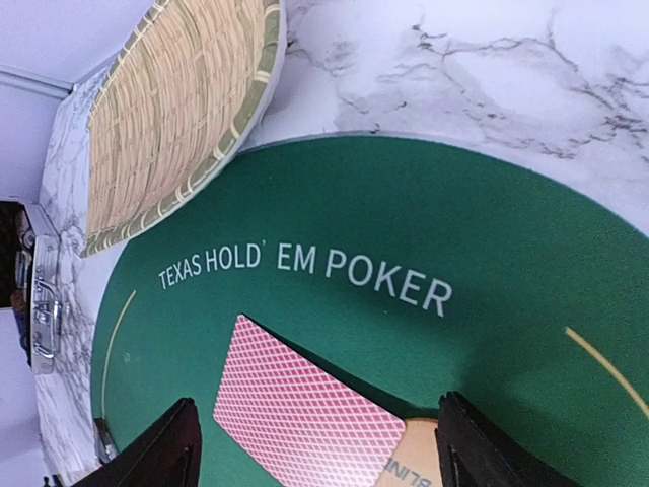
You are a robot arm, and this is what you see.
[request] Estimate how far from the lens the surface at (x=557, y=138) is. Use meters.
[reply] ~0.087 m.
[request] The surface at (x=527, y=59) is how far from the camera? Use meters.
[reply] ~0.092 m.
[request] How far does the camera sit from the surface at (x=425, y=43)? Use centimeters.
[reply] ~11.4 cm.
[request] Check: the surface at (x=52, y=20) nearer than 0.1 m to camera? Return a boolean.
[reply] False
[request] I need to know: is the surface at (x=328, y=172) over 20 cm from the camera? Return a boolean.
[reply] False
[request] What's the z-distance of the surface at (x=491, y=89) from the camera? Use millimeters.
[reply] ~100 mm.
